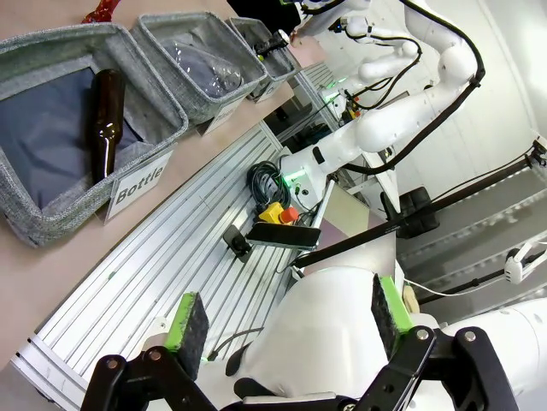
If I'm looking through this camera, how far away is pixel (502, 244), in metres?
2.559
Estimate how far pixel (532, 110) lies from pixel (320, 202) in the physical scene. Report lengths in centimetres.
334.5
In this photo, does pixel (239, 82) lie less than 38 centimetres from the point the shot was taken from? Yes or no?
no
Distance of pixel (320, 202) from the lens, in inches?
43.9
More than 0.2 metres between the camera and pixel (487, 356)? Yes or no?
no
